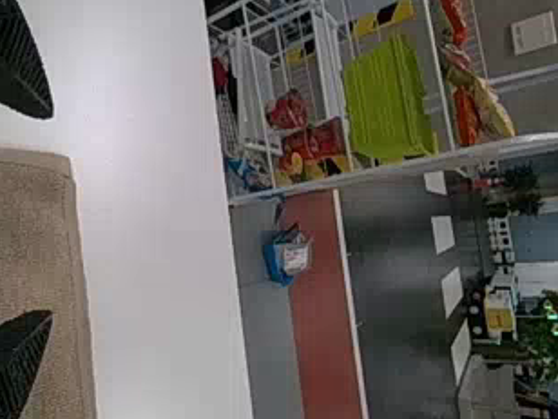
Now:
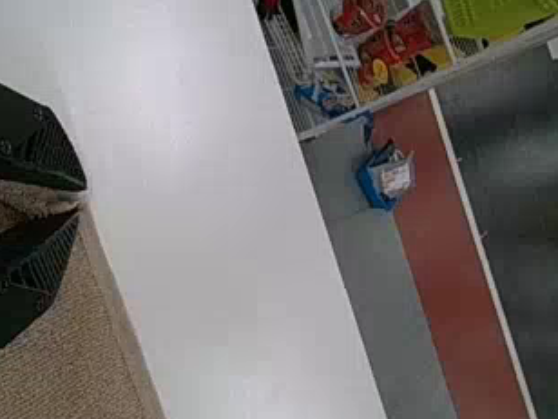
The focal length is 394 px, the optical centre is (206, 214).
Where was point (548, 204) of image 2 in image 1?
[411, 307]
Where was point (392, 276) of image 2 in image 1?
[278, 346]
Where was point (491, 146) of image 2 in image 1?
[375, 248]
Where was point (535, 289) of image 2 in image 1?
[393, 380]
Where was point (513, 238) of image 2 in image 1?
[381, 331]
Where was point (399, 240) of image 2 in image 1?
[289, 314]
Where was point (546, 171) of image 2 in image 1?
[412, 279]
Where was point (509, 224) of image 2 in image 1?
[380, 318]
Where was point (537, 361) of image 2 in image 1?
out of view
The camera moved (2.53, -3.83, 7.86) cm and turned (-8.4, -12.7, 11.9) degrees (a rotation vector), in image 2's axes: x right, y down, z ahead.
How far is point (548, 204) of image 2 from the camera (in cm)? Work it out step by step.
Same point in image 1: (411, 307)
Lens distortion: small
Without the rotation = (411, 307) rotated by (8.4, 12.7, -11.9) degrees = (545, 198)
Parallax in y = 198 - 204 = -6 px, too small to triangulate
Depth by eye ≈ 306.0 cm
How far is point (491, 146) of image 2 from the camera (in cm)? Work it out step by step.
Same point in image 1: (375, 248)
Lens distortion: small
Without the rotation = (375, 248) rotated by (8.4, 12.7, -11.9) degrees = (490, 140)
Parallax in y = 140 - 146 = -6 px, too small to triangulate
Depth by eye ≈ 260.7 cm
